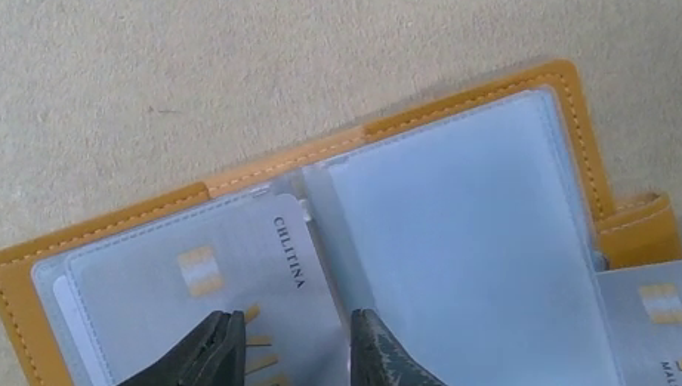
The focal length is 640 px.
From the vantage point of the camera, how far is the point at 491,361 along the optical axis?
0.164 m

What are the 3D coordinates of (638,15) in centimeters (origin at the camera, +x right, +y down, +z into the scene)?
(8.1, -4.8, 17.6)

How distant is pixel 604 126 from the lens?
177 millimetres

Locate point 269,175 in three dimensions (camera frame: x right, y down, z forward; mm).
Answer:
(-18, -4, 161)

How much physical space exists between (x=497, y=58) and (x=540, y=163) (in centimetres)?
3.2

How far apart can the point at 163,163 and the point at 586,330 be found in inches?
4.63

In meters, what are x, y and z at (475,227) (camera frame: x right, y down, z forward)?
(0.034, 0.009, 0.160)

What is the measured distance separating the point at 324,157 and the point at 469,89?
43mm

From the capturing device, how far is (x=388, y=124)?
0.165 metres

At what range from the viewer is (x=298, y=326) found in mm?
154

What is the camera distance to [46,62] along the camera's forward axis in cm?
15.6

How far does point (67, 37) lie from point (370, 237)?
0.089m

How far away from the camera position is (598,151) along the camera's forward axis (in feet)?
0.563

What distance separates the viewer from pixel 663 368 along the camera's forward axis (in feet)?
0.515

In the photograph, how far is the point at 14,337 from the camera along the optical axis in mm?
154

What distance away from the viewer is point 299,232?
15.4cm

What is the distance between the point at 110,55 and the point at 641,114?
14.3 centimetres

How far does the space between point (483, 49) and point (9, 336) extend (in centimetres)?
14.2
